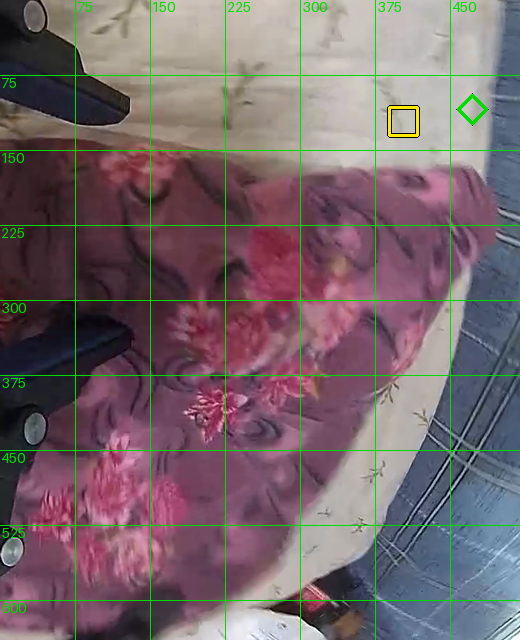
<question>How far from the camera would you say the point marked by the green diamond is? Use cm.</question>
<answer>19 cm</answer>
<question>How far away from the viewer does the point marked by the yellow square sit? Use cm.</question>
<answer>17 cm</answer>
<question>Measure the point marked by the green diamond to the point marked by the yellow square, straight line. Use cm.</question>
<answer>6 cm</answer>
